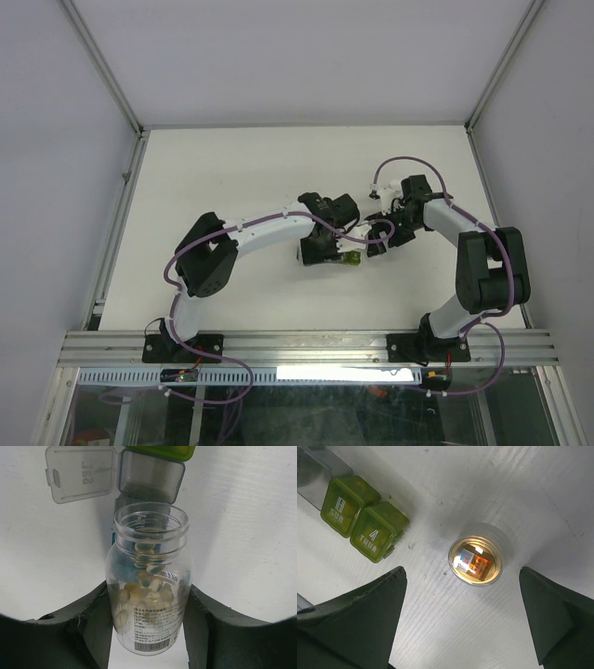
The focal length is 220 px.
### What's the z-distance of the small uncapped amber bottle near (475, 561) from the camera?
Approx. 0.144 m.

